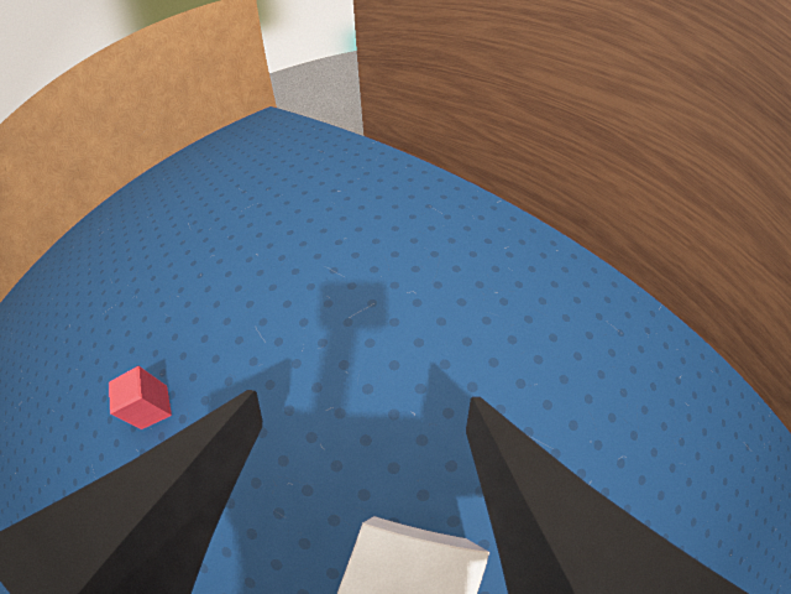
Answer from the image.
Which is in closer range of the fingertips, the block at (139, 399) or pixel (423, 301)?
Answer: Pixel (423, 301) — that one's closer.
Range to the cube at (412, 562), in centimeters?
Answer: Its depth is about 8.4 centimetres.
Give the two-axis move, ignoring depth, that centers the gripper on pixel (598, 422). I need it in centimeters.
Answer: That's 13.8 centimetres right and 4.5 centimetres down.
Follow the gripper's pointing line: does it get within 2 centimetres of pixel (328, 345)? Yes or no?
Answer: No.
Give me the in-plane correction for aiming the gripper at the cube at (412, 562). I need it in centimeters.
Answer: 1.8 centimetres right and 4.5 centimetres down to line up with the cube at (412, 562).
If the gripper moves 4.9 centimetres in the direction it points, is it still short of pixel (328, 345), or not? Yes or no?
Answer: Yes.
Given the gripper's current pointing direction, how far ahead of the fingertips is pixel (598, 422), in centimeters?
Answer: That'd be 3.5 centimetres.
